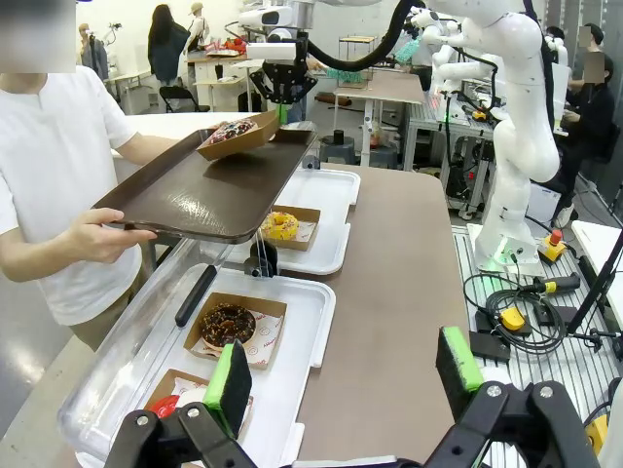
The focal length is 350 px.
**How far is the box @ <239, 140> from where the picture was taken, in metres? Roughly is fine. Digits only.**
0.61

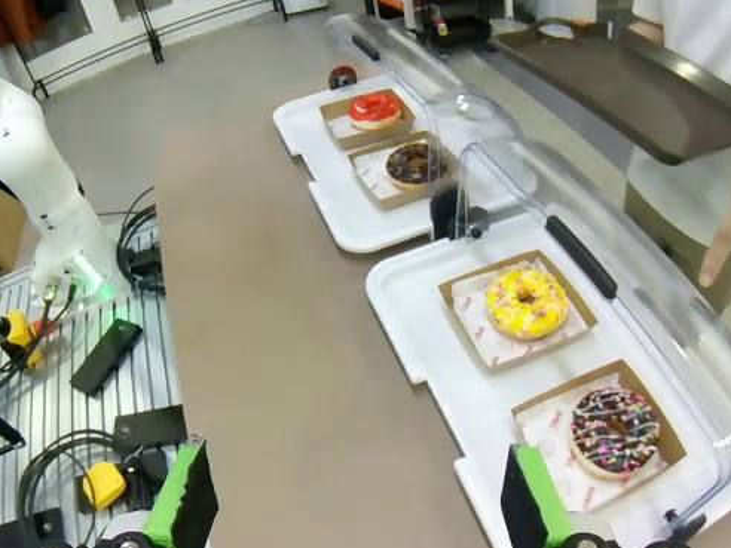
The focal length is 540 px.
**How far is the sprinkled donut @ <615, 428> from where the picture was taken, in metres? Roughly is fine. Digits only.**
0.48

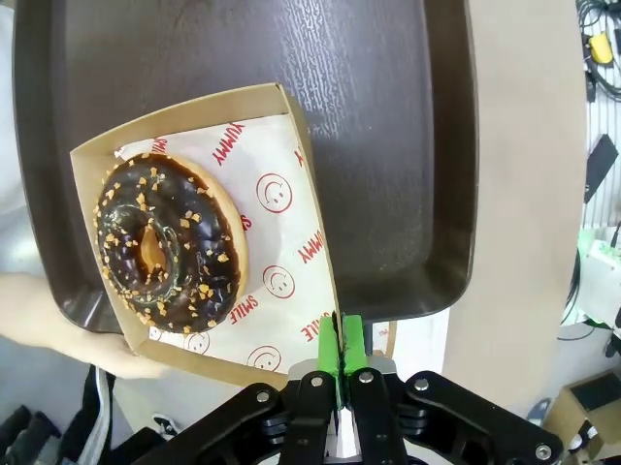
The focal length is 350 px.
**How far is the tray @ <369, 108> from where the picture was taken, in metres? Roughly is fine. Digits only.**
0.22

